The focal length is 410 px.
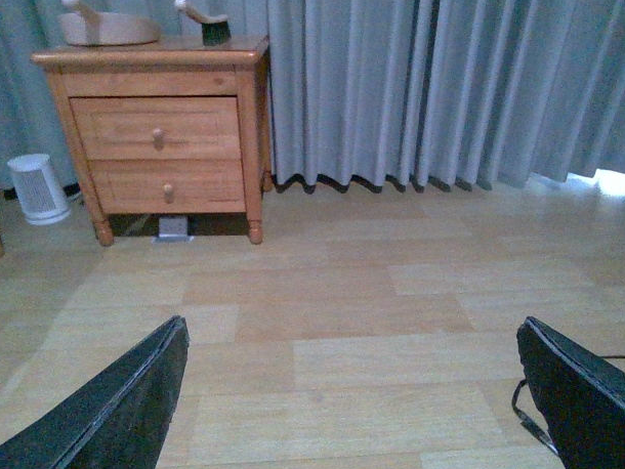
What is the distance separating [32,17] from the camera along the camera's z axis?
1127mm

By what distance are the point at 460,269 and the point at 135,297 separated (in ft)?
2.681

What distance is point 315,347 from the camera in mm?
846

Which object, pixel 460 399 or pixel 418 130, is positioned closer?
pixel 460 399

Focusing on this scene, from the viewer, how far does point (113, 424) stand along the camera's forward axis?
0.068 m

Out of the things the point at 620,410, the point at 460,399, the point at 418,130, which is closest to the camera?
the point at 620,410

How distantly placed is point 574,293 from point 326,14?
976mm

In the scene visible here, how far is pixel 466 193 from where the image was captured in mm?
1429

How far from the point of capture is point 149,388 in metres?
0.078

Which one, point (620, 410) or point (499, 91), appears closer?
point (620, 410)

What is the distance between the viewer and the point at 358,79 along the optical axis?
1.207 metres

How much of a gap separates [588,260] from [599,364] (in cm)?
122.2

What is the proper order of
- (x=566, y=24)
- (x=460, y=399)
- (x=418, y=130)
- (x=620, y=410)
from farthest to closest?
1. (x=418, y=130)
2. (x=566, y=24)
3. (x=460, y=399)
4. (x=620, y=410)

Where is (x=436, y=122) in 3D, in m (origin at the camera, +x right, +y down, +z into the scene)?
(0.398, -0.358, 1.300)

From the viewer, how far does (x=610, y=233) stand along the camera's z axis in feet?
3.894

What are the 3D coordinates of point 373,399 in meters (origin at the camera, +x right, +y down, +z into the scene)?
(0.111, 0.301, 0.734)

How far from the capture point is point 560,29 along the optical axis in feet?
3.490

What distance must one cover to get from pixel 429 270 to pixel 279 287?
0.396m

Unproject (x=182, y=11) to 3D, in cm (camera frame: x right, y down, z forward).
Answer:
(-29.1, -50.0, 91.8)

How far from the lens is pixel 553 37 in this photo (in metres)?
1.081

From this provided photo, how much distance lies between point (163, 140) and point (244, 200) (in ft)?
0.816

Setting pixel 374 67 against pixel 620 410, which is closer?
pixel 620 410

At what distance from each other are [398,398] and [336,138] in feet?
2.814
